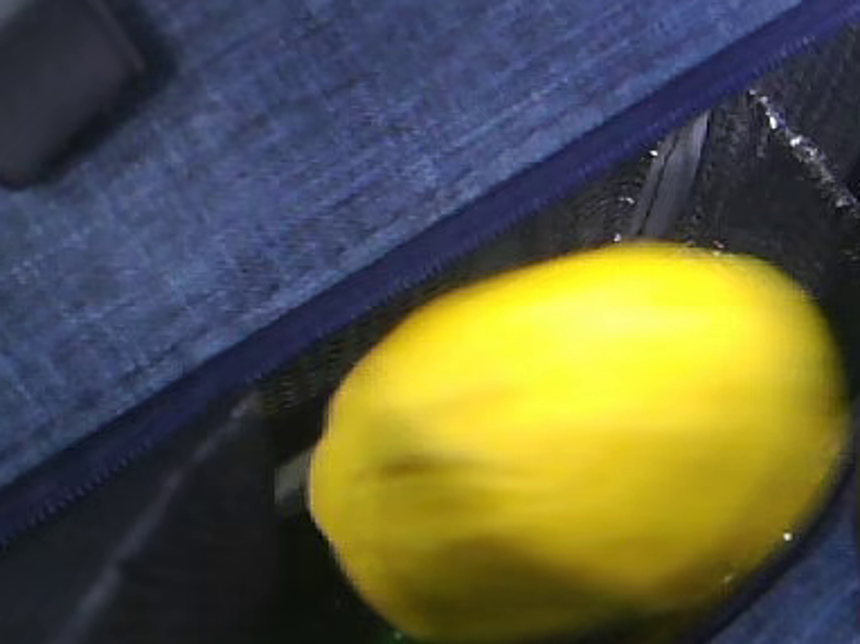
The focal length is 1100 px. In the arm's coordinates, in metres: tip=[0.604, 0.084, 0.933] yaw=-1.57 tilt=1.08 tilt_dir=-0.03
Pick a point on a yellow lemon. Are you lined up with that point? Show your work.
Yellow lemon: pixel (581, 473)
Where the gripper would land if lowered straight down: (561, 461)
Offset right in the picture ≈ 0.003 m
Offset up in the picture ≈ -0.001 m
Picture right, in the arm's axes = (cos(yaw), sin(yaw)) = (cos(-1.57), sin(-1.57)) = (0.001, -1.000)
Picture up, in the arm's axes = (-sin(yaw), cos(yaw)) = (1.000, 0.001)
Move = offset right · picture right + offset up · picture up = 0.003 · (0.001, -1.000) + (-0.001) · (1.000, 0.001) = (-0.001, -0.003) m
Goal = tip + move = (0.604, 0.084) + (-0.001, -0.003) = (0.603, 0.081) m
Length of the move = √((-0.001)² + (-0.003)²) = 0.003 m
Lined up (within 0.02 m)? 0.003 < 0.02, so yes
